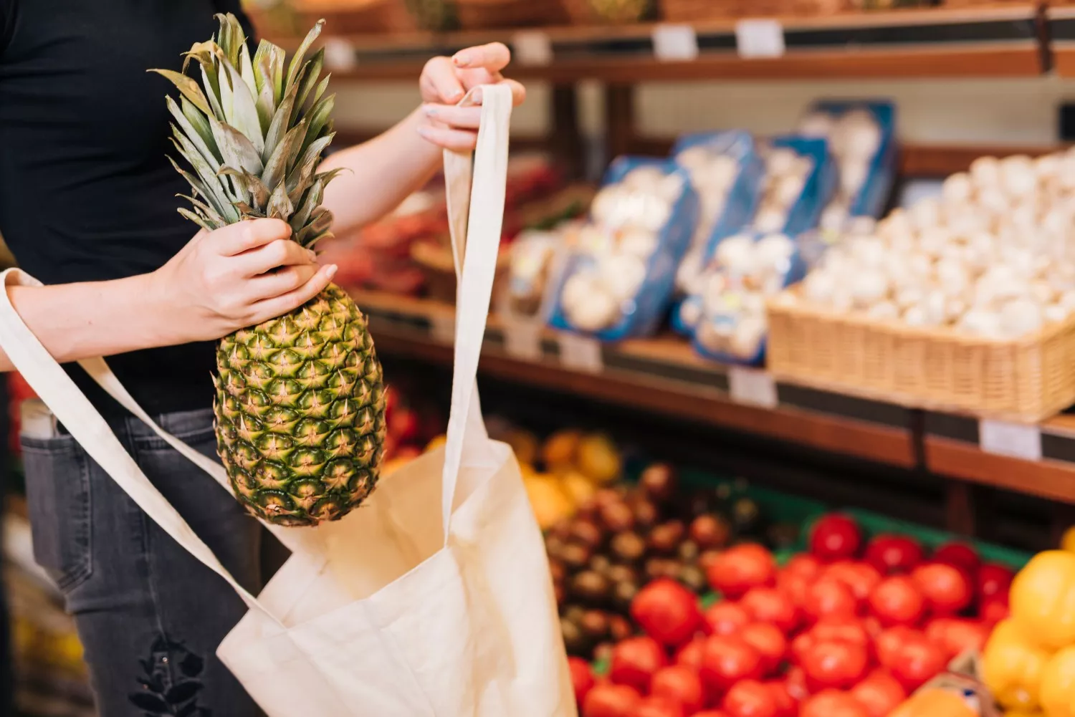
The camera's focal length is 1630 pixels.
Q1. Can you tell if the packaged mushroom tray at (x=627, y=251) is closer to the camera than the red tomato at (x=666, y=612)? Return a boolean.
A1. False

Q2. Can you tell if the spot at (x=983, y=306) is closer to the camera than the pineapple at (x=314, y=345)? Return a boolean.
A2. False

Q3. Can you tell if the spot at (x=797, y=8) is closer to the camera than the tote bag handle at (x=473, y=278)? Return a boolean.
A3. False

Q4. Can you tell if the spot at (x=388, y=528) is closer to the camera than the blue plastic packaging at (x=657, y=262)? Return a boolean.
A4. True

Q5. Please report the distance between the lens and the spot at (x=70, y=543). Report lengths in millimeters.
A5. Somewhere near 1178 mm.

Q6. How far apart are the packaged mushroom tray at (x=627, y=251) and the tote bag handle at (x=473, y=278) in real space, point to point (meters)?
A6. Roughly 0.605 m in a straight line.

